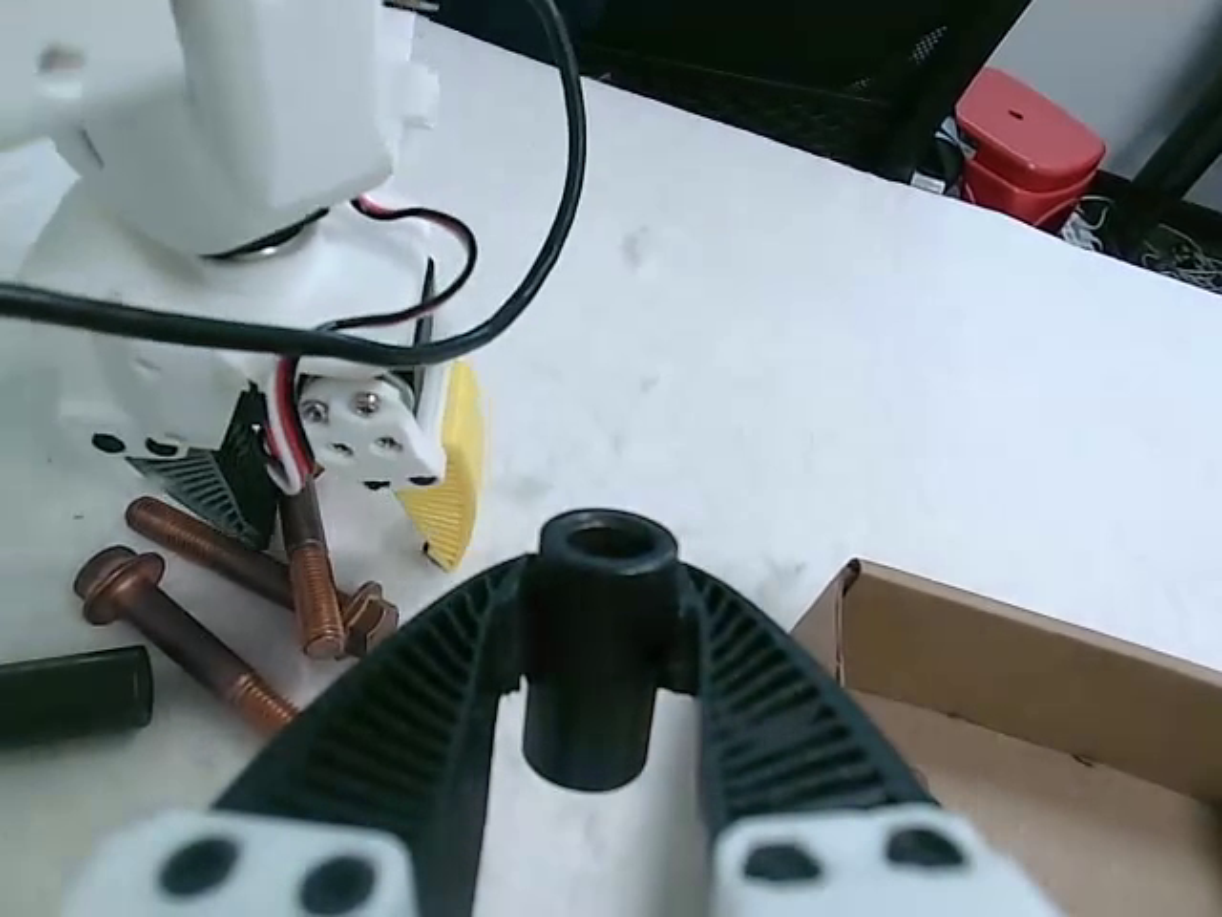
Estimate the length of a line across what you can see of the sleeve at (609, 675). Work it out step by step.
Actual span ≈ 4.2 cm
Edges: (607, 510), (611, 789)
Span in pixels = √((611 - 607)² + (789 - 510)²) = 279 px
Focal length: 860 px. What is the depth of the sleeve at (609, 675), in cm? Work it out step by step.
Depth = focal length × actual span / span in pixels = 860 × 4.2 / 279 = 12.9 cm
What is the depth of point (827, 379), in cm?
35.9
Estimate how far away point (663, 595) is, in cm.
11.9
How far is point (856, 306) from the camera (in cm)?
40.1
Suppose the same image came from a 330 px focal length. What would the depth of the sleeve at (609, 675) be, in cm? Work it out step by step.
Depth = focal length × actual span / span in pixels = 330 × 4.2 / 279 = 5.0 cm
